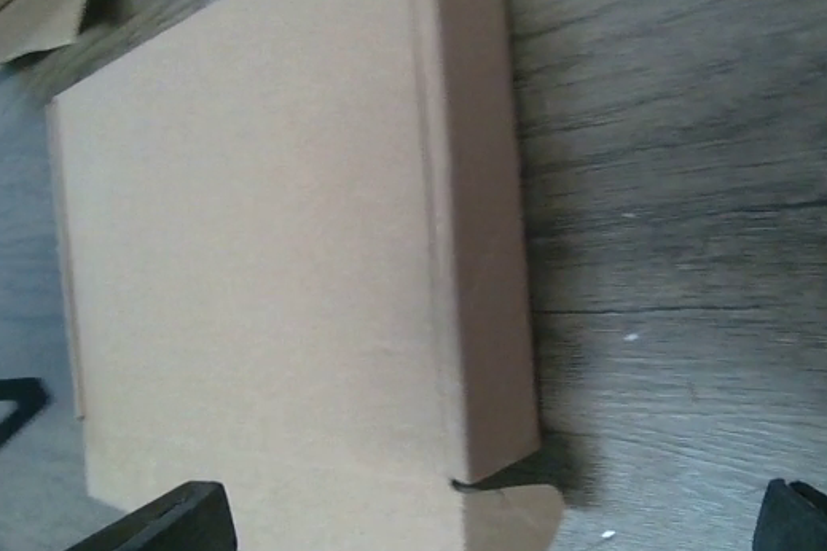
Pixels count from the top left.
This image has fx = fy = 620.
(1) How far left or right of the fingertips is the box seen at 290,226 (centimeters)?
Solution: left by 5.3 cm
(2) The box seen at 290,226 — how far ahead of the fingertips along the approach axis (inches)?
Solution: about 3.2 in
